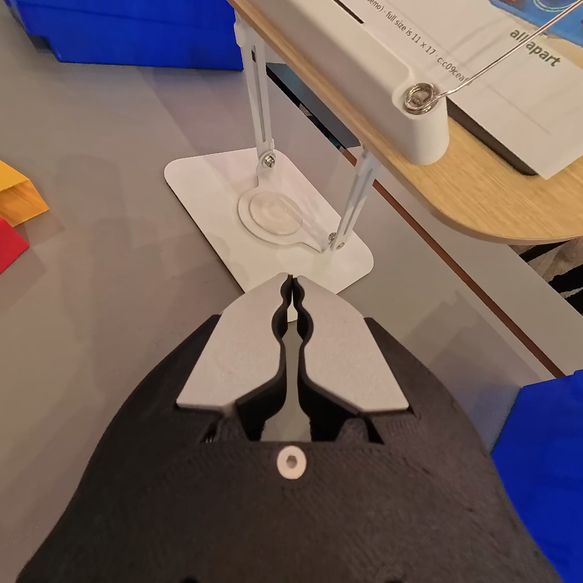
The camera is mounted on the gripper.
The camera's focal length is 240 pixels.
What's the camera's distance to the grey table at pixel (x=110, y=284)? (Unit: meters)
around 0.196 m
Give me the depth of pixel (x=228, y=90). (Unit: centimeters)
around 38.6 cm
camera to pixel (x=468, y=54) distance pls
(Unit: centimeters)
around 10.0 cm
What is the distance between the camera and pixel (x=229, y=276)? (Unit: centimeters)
around 23.2 cm
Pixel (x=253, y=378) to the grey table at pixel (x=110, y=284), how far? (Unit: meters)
around 0.185 m
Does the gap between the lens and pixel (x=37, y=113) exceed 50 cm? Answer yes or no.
no
